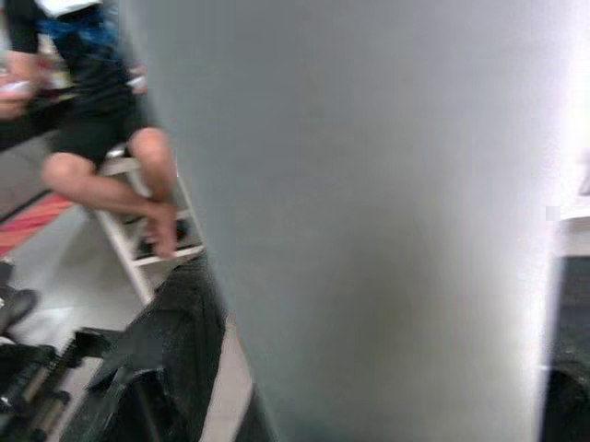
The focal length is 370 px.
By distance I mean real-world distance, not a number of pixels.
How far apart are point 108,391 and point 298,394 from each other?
0.099ft

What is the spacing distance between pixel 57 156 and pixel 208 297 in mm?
1094

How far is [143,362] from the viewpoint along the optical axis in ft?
0.202

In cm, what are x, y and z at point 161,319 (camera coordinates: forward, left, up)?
(6.9, 2.4, -1.9)

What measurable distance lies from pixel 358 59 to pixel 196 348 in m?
0.058

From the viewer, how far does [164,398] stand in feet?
0.206

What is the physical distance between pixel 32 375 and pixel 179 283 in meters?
0.186

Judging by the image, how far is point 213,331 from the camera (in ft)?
0.252

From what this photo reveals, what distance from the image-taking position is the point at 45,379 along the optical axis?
0.209m

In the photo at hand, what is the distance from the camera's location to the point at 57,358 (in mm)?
219

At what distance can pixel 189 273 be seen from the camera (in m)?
0.081

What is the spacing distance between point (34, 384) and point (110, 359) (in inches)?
7.49

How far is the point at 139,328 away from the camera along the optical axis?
68 millimetres

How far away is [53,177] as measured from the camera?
3.167 ft

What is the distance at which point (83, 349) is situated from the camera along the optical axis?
9.11 inches

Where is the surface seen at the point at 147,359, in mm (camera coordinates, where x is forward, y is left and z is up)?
(62, 24, -24)

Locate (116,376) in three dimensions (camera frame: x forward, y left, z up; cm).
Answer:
(6.0, 2.8, -2.6)

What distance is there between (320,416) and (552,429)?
3.7 cm
